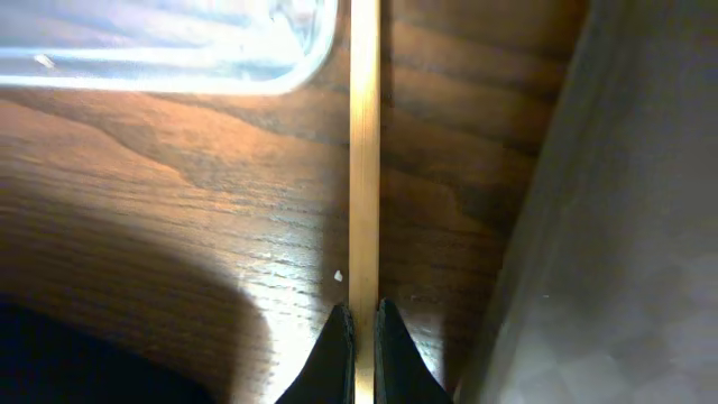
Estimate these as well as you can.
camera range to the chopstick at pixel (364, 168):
9.6 cm
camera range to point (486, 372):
9.9 cm
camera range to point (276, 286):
10.9 cm
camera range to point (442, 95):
9.6 cm
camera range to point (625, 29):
8.7 cm
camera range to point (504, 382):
9.8 cm
